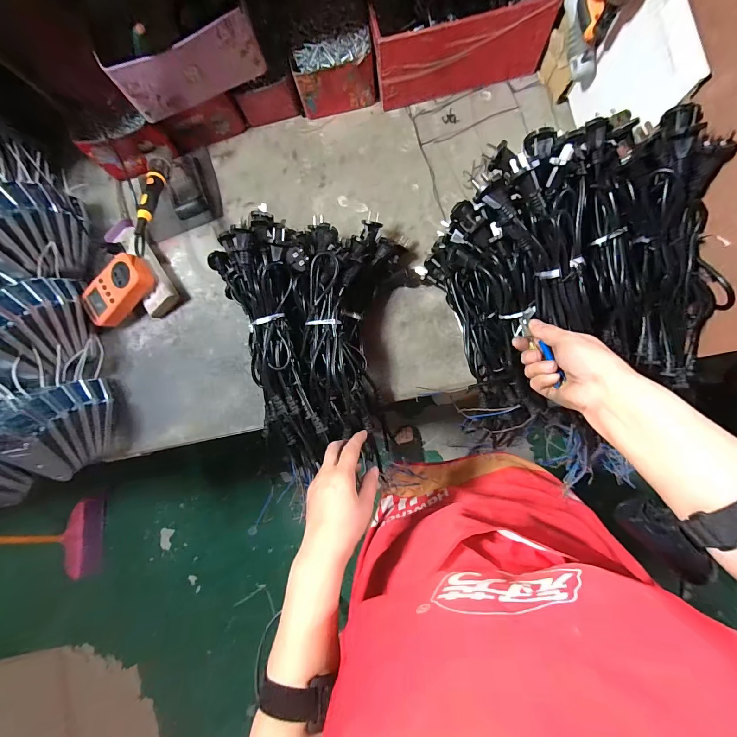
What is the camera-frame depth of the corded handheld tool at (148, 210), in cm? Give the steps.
Edges: (165, 159), (135, 252)
True size across the line of sight ≈ 14.3 cm
Size in pixels = sqrt((165 - 135)^2 + (252 - 159)^2) = 98 px
Focal length ≈ 340 px
Distance from the camera = focal length * true size / size in pixels = 340 * 14.3 / 98 = 49.6 cm
